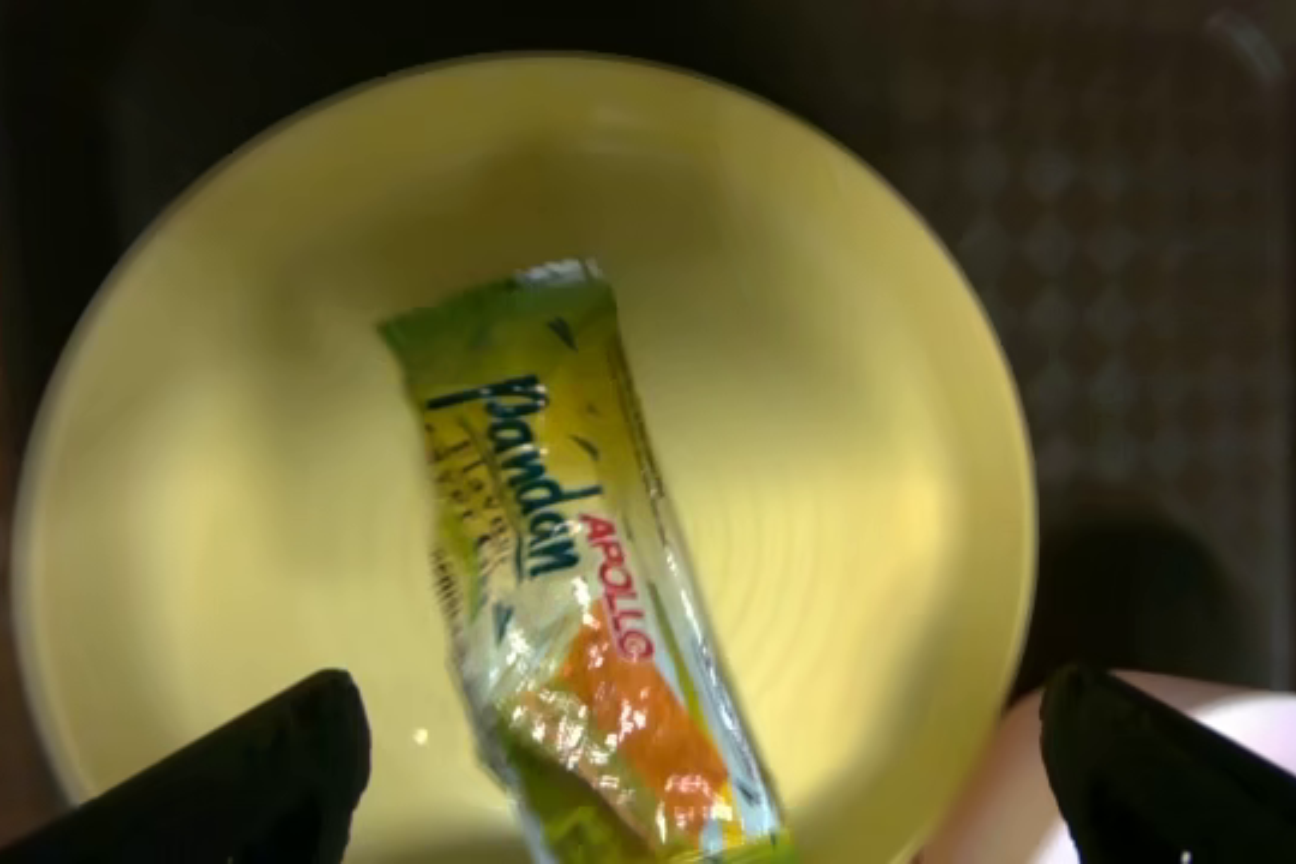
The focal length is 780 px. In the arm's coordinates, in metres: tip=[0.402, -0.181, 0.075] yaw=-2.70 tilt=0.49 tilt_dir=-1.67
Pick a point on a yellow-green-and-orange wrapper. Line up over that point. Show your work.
Yellow-green-and-orange wrapper: pixel (555, 577)
Where the gripper would land: (609, 589)
Error right in the image ≈ -0.011 m
Error up in the image ≈ 0.003 m
Image right, in the arm's axes = (cos(yaw), sin(yaw)) = (cos(-2.70), sin(-2.70)) = (-0.904, -0.427)
Image up, in the arm's axes = (-sin(yaw), cos(yaw)) = (0.427, -0.904)
Move = error right * image right + error up * image up = -0.011 * (-0.904, -0.427) + 0.003 * (0.427, -0.904) = (0.011, 0.002) m
New position = tip + move = (0.402, -0.181) + (0.011, 0.002) = (0.413, -0.179) m
Distance to move = sqrt(0.011^2 + 0.002^2) = 0.011 m
Already lined up (within 0.02 m)? 0.011 < 0.02, so yes
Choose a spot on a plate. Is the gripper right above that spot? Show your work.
Plate: pixel (860, 457)
Where the gripper would land: (609, 589)
Error right in the image ≈ 0.058 m
Error up in the image ≈ 0.026 m
Image right, in the arm's axes = (cos(yaw), sin(yaw)) = (cos(-2.70), sin(-2.70)) = (-0.904, -0.427)
Image up, in the arm's axes = (-sin(yaw), cos(yaw)) = (0.427, -0.904)
Move = error right * image right + error up * image up = 0.058 * (-0.904, -0.427) + 0.026 * (0.427, -0.904) = (-0.041, -0.048) m
New position = tip + move = (0.402, -0.181) + (-0.041, -0.048) = (0.361, -0.229) m
Distance to move = sqrt((-0.041)^2 + (-0.048)^2) = 0.063 m
Lined up (within 0.02 m)? 0.063 >= 0.02, so no
